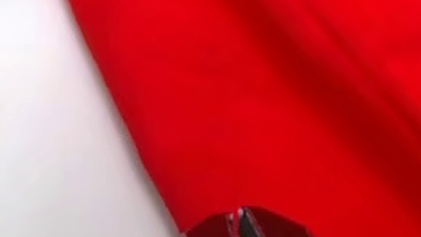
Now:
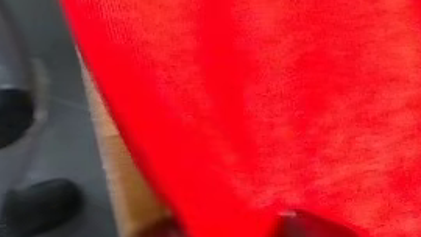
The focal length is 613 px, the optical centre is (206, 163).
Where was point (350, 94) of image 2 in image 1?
moved
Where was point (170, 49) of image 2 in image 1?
moved
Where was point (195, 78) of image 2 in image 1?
moved
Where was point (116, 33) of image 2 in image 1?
moved
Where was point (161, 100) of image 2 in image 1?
moved
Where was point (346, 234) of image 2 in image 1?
on the gripper
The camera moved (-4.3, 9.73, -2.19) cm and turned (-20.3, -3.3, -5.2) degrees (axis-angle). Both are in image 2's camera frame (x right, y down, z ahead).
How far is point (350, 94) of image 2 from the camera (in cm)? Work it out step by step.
Same point in image 1: it moved, so can't triangulate
Depth ≈ 10.5 cm
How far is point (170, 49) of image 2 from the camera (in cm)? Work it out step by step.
Same point in image 1: it moved, so can't triangulate
Depth ≈ 10.3 cm
